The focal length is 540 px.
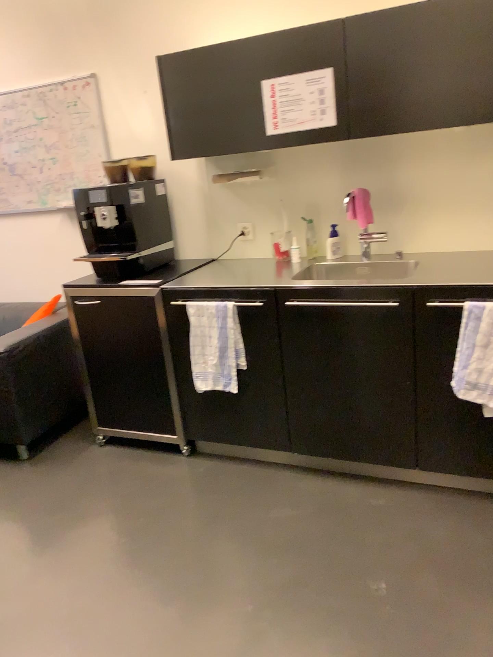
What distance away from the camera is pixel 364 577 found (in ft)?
6.09

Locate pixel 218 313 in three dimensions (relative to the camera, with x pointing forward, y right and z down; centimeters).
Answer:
(237, -12, -4)

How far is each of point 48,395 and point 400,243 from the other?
1997 mm

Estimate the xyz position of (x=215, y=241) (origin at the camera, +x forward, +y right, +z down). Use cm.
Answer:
(298, -16, -44)

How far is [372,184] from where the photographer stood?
2570 mm

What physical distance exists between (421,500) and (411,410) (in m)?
0.38

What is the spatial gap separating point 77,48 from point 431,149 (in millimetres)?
1955

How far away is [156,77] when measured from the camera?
8.82ft

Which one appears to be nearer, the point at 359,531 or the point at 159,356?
the point at 359,531

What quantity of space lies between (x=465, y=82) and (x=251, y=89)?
0.84 metres

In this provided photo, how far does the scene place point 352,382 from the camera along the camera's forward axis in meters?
2.26

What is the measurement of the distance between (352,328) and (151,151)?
1561mm

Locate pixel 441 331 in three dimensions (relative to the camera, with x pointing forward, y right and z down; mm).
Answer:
(2043, 736, 37)

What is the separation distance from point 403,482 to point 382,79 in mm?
1642

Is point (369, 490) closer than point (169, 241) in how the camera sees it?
Yes

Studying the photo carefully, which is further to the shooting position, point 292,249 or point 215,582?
point 292,249

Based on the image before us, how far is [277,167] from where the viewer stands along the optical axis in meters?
2.72

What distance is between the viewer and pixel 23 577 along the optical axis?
2.03m

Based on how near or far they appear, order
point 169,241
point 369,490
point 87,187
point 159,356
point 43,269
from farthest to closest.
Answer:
point 43,269 → point 169,241 → point 87,187 → point 159,356 → point 369,490

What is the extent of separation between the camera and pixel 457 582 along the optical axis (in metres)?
1.79

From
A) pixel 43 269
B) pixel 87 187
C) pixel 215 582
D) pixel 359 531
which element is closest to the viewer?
pixel 215 582

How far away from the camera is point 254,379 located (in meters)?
2.44

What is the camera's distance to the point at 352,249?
105 inches
